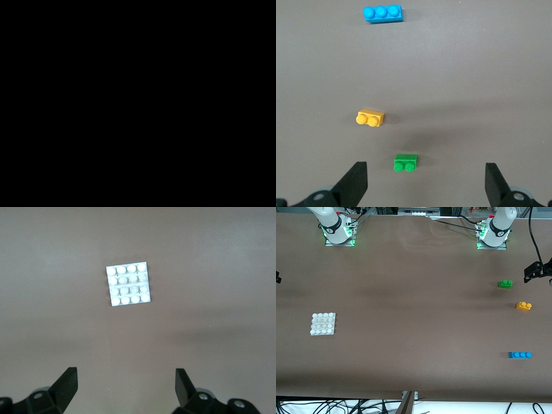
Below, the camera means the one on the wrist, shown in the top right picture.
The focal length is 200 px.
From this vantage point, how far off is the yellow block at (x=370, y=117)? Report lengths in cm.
54.2 centimetres
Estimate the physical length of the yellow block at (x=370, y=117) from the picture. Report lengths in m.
0.067 metres
